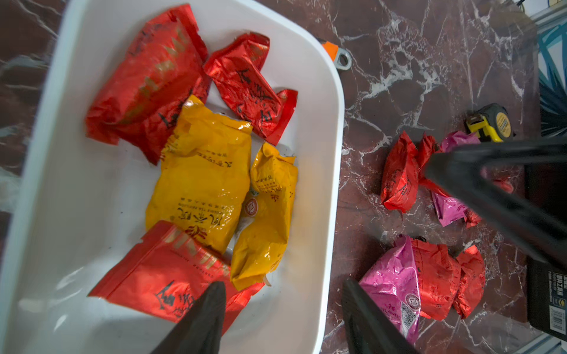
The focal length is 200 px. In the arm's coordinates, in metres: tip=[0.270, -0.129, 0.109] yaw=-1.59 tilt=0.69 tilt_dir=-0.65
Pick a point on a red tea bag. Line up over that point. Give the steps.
Red tea bag: at (136, 106)
Spot straight below the gripper: (253, 258)
Gap right in the image ≈ -0.070 m
Gap up in the image ≈ 0.089 m
Image right, in the arm's axes = (cos(yaw), sin(yaw)) = (cos(-1.59), sin(-1.59)) = (-0.019, -1.000)
Image up, in the arm's axes = (-sin(yaw), cos(yaw)) = (1.000, -0.019)
Move = gap right × image right + gap up × image up = -0.070 × (-0.019, -1.000) + 0.089 × (1.000, -0.019) = (0.090, 0.068) m
Target = tip + move = (0.270, -0.129) + (0.090, 0.068) = (0.360, -0.061) m
Length of the move = √(0.090² + 0.068²) = 0.113 m
Lined up to begin with (within 0.02 m)? 0.113 ≥ 0.02, so no
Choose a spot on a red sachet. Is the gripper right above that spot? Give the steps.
Red sachet: at (233, 65)
Spot straight below the gripper: (253, 258)
Gap right in the image ≈ -0.014 m
Gap up in the image ≈ 0.130 m
Image right, in the arm's axes = (cos(yaw), sin(yaw)) = (cos(-1.59), sin(-1.59)) = (-0.019, -1.000)
Image up, in the arm's axes = (-sin(yaw), cos(yaw)) = (1.000, -0.019)
Move = gap right × image right + gap up × image up = -0.014 × (-0.019, -1.000) + 0.130 × (1.000, -0.019) = (0.130, 0.012) m
Target = tip + move = (0.270, -0.129) + (0.130, 0.012) = (0.400, -0.117) m
Length of the move = √(0.130² + 0.012²) = 0.131 m
Lined up (within 0.02 m)? 0.131 ≥ 0.02, so no
